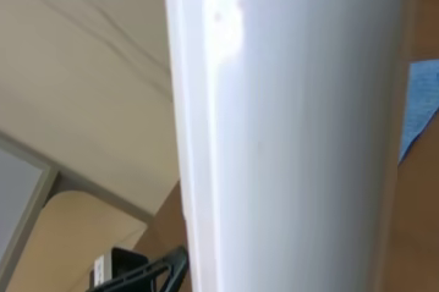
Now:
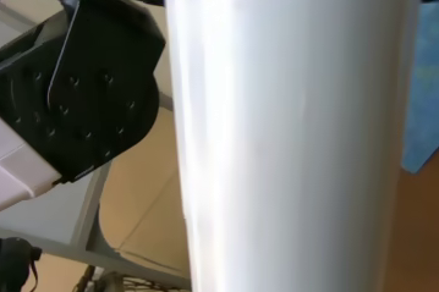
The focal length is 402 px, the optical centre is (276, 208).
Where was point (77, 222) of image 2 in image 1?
out of view
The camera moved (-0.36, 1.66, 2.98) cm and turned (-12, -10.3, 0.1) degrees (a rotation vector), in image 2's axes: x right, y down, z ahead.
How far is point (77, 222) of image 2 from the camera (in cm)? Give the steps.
Same point in image 1: out of view, so can't triangulate
Estimated depth ~ 135.2 cm
